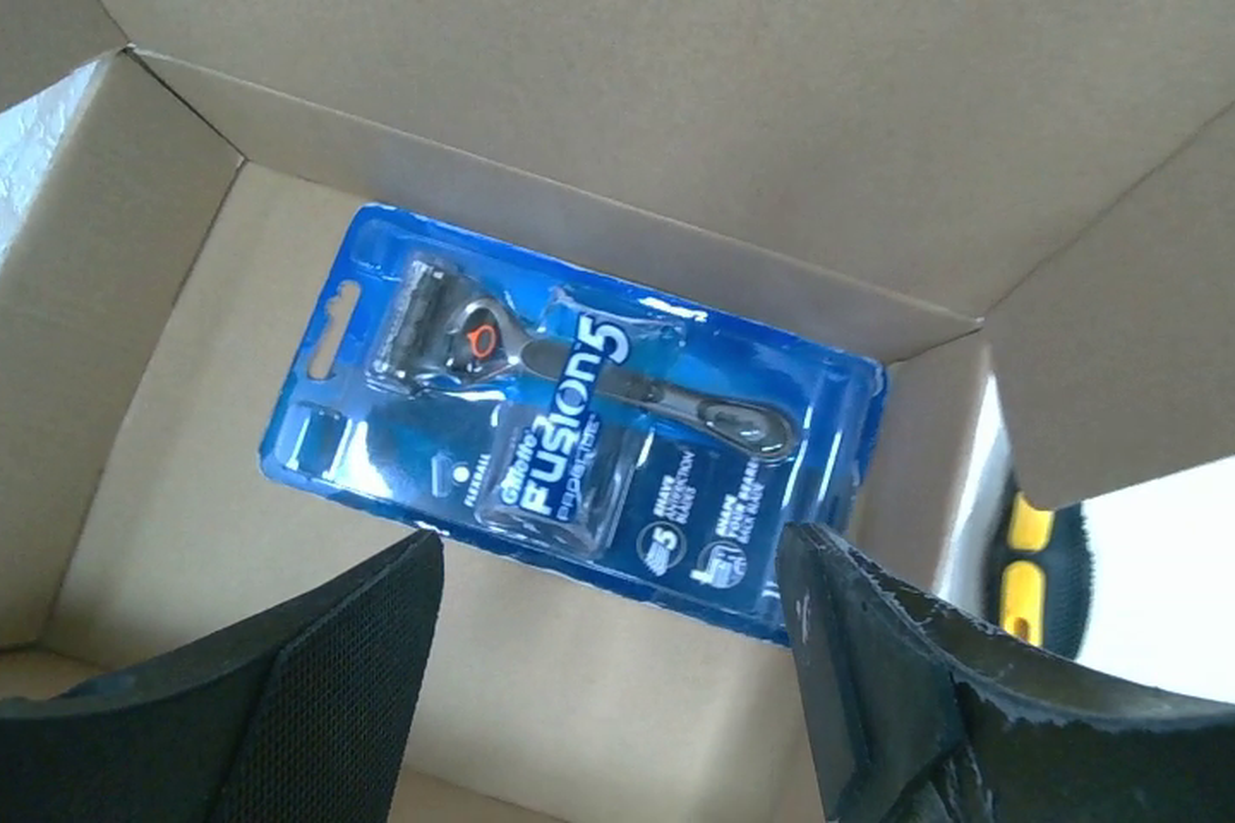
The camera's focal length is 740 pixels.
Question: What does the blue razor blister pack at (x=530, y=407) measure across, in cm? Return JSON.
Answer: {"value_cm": 9.9}

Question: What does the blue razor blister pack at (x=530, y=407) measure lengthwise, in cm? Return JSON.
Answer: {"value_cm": 19.7}

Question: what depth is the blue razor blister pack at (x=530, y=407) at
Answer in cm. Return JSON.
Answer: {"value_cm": 23.4}

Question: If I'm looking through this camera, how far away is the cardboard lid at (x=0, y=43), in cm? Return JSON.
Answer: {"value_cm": 17.3}

